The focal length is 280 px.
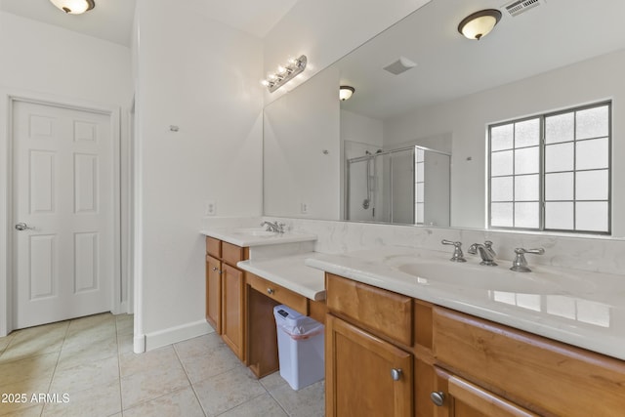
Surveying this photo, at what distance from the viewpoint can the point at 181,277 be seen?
7.33 feet

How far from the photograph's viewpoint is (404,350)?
2.59ft

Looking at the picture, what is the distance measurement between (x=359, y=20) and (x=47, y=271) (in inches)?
130

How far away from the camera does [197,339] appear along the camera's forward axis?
7.35 feet

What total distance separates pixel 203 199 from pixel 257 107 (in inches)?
39.8

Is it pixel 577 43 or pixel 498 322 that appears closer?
pixel 498 322

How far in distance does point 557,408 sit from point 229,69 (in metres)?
2.81

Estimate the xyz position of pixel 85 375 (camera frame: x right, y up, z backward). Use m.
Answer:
(-1.44, -1.06, -1.76)

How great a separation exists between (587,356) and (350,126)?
154 cm

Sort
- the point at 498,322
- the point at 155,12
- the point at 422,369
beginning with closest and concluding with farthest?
the point at 498,322 < the point at 422,369 < the point at 155,12

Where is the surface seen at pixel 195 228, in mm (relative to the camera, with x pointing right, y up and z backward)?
(-971, -163, -2307)

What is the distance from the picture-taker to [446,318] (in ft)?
2.21

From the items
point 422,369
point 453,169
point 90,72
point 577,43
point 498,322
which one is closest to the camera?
point 498,322

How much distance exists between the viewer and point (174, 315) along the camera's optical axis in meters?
2.20

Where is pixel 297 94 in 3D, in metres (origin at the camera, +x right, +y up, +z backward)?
(-0.12, 0.93, -2.25)

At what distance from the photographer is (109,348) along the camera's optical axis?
210 cm

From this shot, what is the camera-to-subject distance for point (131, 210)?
2768mm

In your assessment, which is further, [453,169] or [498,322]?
[453,169]

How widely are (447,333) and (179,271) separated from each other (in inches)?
82.7

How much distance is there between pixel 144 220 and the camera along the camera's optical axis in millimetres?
2078

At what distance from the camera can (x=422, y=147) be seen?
55.2 inches

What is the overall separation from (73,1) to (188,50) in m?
0.87

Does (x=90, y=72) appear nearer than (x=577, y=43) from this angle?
No
